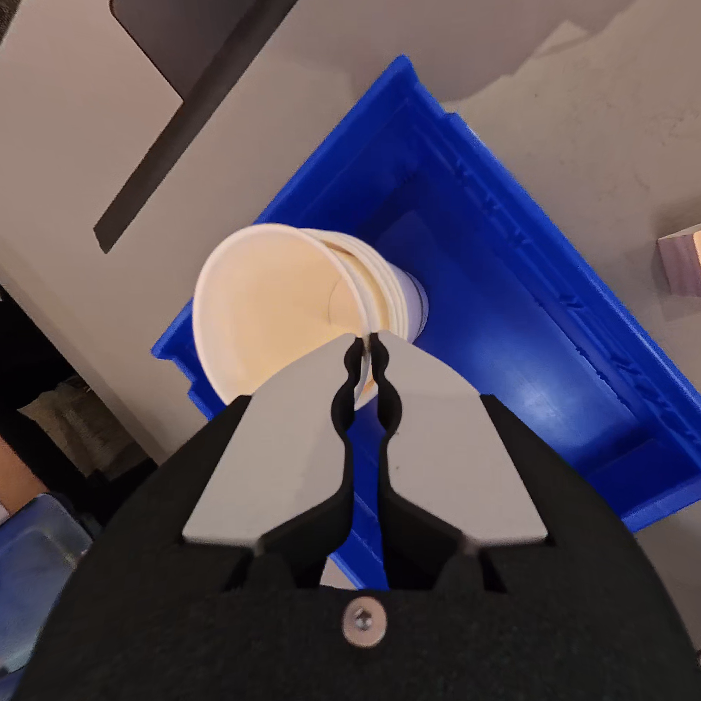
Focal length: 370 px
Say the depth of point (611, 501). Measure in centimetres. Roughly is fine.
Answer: 25 cm
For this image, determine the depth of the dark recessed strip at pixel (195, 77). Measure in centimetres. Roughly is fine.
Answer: 30 cm
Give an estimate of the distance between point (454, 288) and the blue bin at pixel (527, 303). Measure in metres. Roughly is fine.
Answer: 0.05 m
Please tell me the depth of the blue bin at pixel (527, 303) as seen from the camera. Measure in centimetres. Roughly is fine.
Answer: 26 cm
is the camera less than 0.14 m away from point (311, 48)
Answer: Nope
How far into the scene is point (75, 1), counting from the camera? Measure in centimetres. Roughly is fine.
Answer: 32 cm
